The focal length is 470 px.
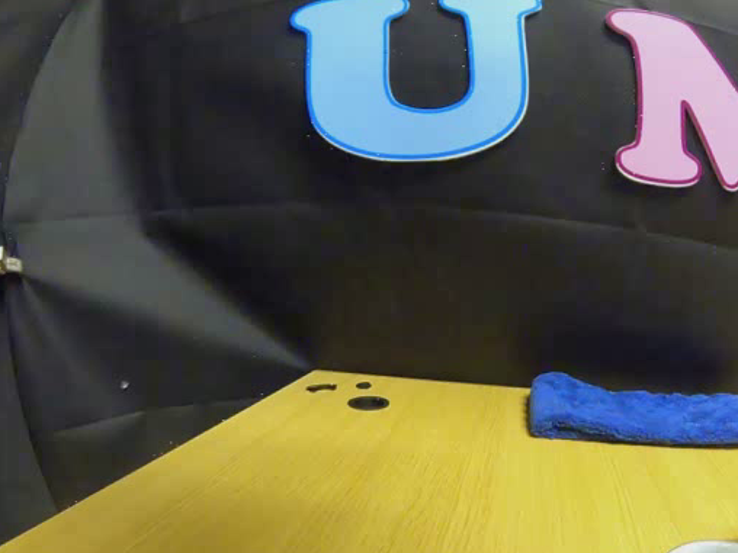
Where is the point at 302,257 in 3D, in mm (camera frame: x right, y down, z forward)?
(-96, -33, 668)

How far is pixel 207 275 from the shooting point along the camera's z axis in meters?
0.702

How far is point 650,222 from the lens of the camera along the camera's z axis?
1.703ft

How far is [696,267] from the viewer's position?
1.654 ft

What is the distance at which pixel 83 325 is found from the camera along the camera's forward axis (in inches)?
24.13

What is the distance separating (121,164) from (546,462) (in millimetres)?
767

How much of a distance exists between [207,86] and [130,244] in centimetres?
30.7

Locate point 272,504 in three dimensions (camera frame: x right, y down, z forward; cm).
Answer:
(-7.8, 19.5, 30.8)

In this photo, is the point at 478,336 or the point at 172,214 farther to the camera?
the point at 172,214

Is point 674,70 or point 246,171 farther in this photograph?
point 246,171

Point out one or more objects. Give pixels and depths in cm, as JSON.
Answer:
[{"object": "wood-grain table", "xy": [275, 515], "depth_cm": 28.9}]

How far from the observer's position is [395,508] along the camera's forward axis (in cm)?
30.4

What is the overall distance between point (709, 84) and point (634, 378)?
0.497m

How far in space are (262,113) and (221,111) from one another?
0.072 meters

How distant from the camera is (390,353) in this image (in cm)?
66.8

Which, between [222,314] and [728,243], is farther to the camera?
[222,314]

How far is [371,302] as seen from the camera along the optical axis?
0.658m

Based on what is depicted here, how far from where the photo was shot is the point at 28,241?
56.5cm
